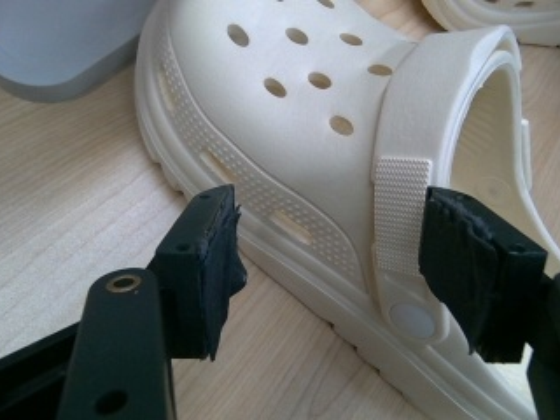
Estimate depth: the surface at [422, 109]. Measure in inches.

About 4.3 in.

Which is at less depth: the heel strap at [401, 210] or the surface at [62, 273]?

The heel strap at [401, 210].

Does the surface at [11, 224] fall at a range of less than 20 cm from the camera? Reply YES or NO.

YES.

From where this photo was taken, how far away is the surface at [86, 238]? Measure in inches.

About 6.2 in.

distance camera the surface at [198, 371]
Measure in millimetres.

About 153 mm.

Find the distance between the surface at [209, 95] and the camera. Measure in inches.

About 5.4 in.

